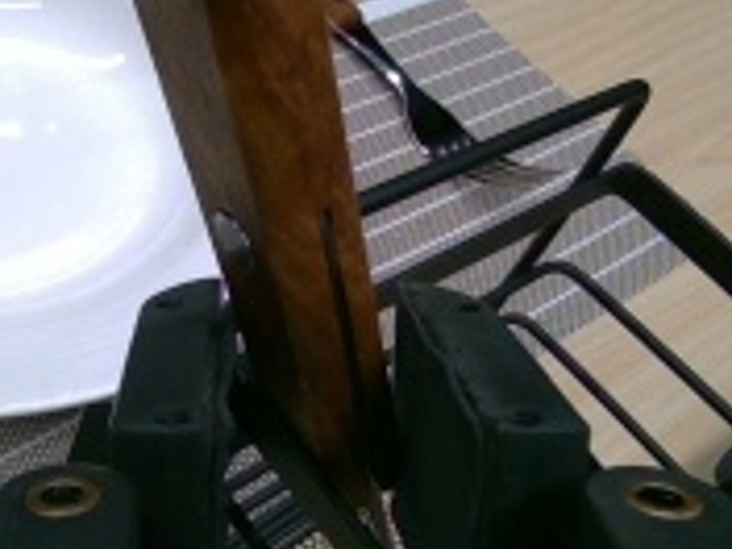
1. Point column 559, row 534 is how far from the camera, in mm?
~79 millimetres
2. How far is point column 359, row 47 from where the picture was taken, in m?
~0.350 metres
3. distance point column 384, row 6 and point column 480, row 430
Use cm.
~32.6 centimetres
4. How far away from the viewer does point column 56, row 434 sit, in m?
~0.223 metres
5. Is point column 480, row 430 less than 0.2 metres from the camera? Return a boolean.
true
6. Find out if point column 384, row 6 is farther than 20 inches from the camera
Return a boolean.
false
